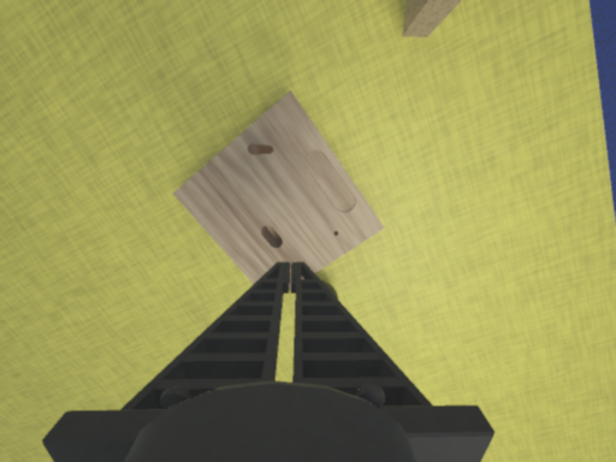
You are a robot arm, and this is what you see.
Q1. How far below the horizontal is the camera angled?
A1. 72 deg

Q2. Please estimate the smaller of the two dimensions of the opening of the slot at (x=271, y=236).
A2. 13 millimeters

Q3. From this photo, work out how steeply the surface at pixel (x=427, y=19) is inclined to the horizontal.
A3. 90 deg

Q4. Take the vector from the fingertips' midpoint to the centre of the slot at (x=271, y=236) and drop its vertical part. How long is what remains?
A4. 32 millimeters

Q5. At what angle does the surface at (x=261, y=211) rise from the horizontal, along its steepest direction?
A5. 0 deg

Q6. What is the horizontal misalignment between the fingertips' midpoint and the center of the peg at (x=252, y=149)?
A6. 64 millimeters

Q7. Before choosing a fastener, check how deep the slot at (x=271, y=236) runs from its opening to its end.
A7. 22 millimeters

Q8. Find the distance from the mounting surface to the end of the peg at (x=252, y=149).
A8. 51 millimeters

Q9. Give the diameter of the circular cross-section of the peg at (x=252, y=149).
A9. 6 millimeters

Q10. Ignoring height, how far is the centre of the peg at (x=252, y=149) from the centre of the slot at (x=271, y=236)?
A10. 74 millimeters

